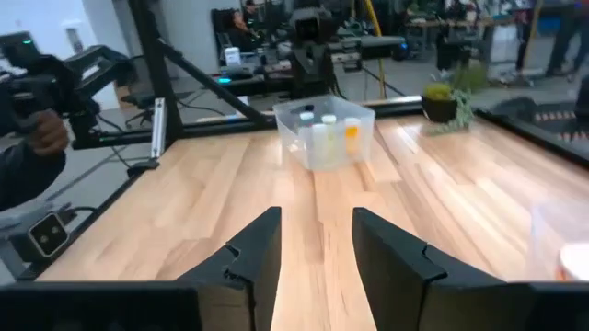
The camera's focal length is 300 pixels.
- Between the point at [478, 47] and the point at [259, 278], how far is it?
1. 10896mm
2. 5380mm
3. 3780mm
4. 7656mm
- 2
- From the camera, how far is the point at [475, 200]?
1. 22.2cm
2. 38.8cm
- 2
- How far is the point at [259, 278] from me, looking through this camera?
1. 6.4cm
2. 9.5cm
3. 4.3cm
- 1
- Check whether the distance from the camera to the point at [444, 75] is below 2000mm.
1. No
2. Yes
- 2
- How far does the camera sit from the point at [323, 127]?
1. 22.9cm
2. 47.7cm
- 2
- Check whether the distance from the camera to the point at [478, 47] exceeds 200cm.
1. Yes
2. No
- 1
